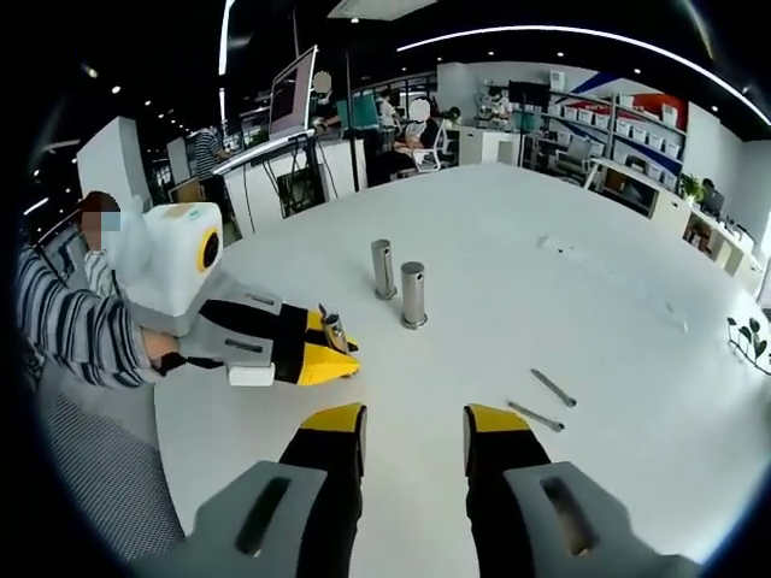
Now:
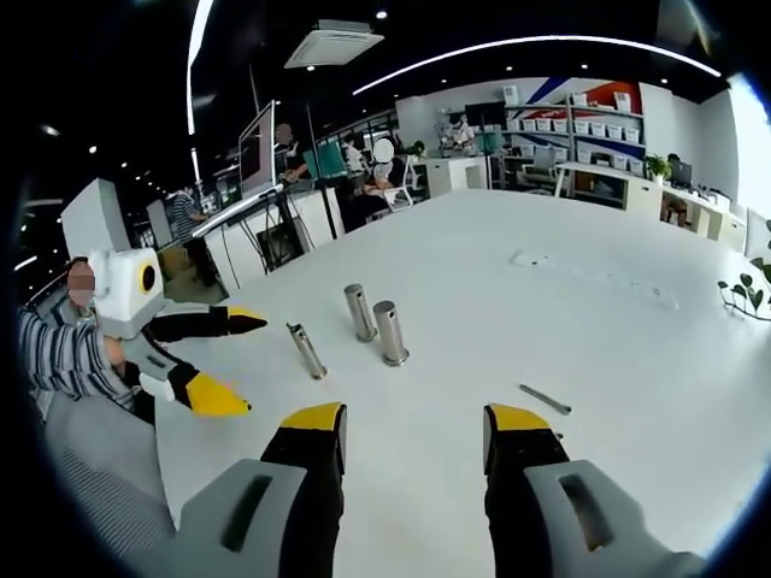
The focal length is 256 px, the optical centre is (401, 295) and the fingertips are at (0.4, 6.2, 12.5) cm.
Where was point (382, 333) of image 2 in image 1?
[405, 294]
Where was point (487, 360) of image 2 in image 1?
[504, 340]
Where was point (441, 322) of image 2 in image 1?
[463, 291]
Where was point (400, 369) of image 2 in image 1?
[417, 332]
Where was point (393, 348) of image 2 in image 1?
[413, 310]
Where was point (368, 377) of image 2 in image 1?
[385, 339]
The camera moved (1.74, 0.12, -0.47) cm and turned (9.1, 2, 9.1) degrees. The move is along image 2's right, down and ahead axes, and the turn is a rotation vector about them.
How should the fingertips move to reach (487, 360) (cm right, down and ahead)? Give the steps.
Match in image 1: (504, 340)
Lens distortion: too large to triangulate
Estimated depth ≈ 23.0 cm
Right of the camera ≈ 8.2 cm
Down from the camera ≈ 6.3 cm
Offset = (right, down, depth) − fingertips = (8.2, 6.3, 23.0) − (0.4, 6.2, 12.5) = (7.8, 0.1, 10.5) cm
Is that point where the fingertips would close? no
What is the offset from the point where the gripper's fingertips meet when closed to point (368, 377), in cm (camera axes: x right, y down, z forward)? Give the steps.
Match in image 1: (385, 339)
Lens distortion: too large to triangulate
Estimated depth ≈ 23.7 cm
Right of the camera ≈ -3.3 cm
Down from the camera ≈ 8.0 cm
Offset = (right, down, depth) − fingertips = (-3.3, 8.0, 23.7) − (0.4, 6.2, 12.5) = (-3.7, 1.8, 11.2) cm
Is that point where the fingertips would close? no
